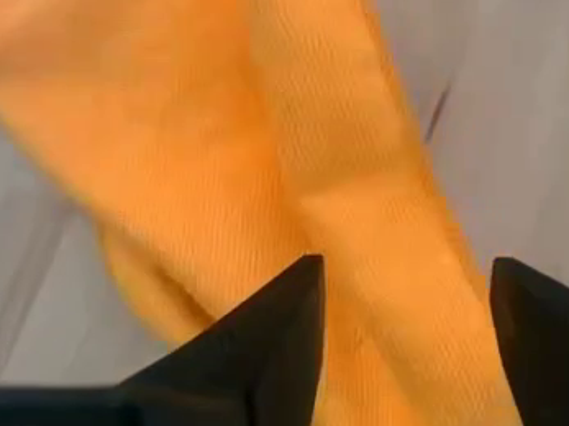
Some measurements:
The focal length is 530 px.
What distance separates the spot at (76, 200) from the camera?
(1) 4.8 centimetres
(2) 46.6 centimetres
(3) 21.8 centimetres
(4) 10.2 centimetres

3

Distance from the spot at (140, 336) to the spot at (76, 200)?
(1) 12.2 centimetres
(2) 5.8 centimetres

2

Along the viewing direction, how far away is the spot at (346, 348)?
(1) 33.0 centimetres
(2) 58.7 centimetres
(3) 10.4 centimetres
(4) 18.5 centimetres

4

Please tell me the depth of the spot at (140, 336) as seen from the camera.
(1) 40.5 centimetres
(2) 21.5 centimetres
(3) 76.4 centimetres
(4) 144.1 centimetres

2

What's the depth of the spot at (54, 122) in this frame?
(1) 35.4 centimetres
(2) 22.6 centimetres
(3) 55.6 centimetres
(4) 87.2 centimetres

2

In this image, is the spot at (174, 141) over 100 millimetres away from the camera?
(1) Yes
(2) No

1

